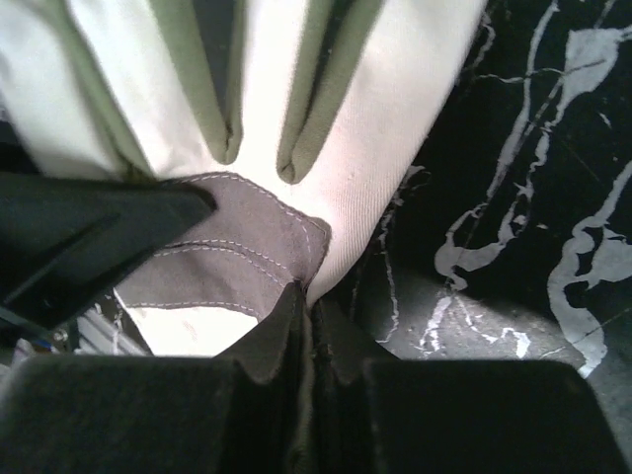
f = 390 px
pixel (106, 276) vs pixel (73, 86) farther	Pixel (106, 276).
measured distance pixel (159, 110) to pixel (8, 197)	5.8 centimeters.
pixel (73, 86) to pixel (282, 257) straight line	9.4 centimeters.
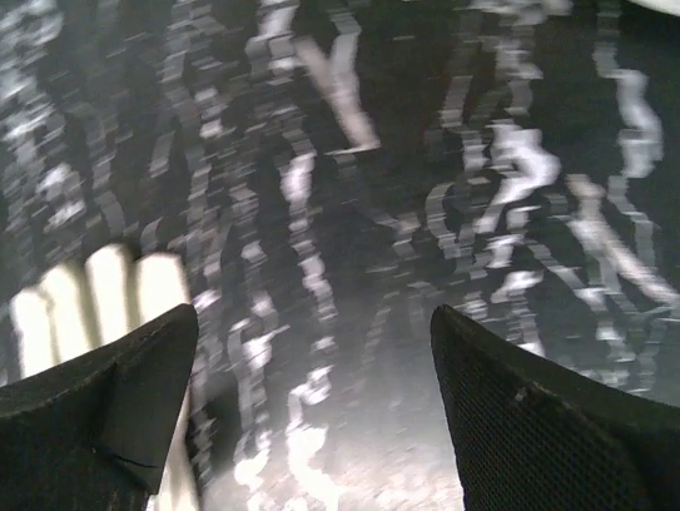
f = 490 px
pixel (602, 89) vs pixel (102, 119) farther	Pixel (102, 119).
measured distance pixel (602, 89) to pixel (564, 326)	11.9 centimeters.
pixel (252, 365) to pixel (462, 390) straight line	20.9 centimeters.
